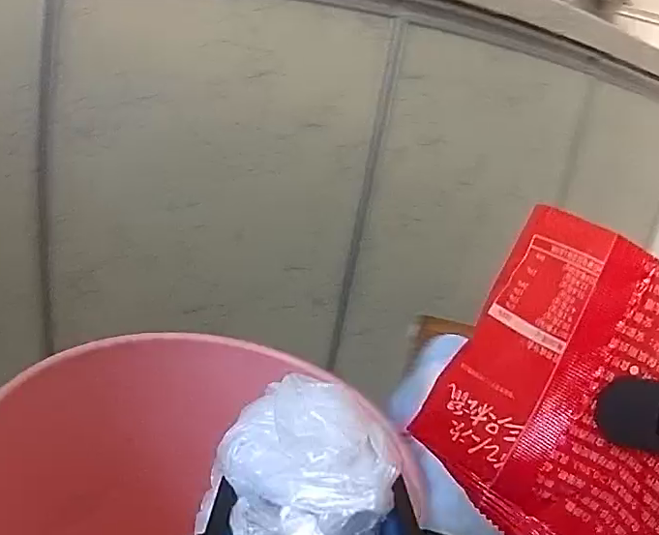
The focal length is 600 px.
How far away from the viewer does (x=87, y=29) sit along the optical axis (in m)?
0.524

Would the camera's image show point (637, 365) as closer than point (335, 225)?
Yes

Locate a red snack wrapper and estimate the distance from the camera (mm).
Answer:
[590,393], 149 mm

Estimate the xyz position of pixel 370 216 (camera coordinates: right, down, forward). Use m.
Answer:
(0.054, -0.069, 0.793)

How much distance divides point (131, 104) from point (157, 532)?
41.8 centimetres

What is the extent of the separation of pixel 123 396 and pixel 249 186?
38.3 centimetres

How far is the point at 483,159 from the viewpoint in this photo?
84.6cm

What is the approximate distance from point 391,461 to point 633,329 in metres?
0.081

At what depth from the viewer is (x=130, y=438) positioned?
361mm

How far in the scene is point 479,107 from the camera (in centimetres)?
80.1

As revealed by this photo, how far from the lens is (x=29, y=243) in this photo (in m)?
0.585

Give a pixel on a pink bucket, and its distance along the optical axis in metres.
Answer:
(87, 461), 0.344 metres

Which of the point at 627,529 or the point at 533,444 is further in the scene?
the point at 533,444

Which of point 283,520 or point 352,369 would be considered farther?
point 352,369

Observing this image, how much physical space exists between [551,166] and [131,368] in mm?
786

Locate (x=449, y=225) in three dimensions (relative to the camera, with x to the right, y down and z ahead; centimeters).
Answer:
(17.7, -6.4, 87.4)

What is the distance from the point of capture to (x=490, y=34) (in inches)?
29.64

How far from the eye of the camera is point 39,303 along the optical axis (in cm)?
61.8

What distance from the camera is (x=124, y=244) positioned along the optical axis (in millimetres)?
645
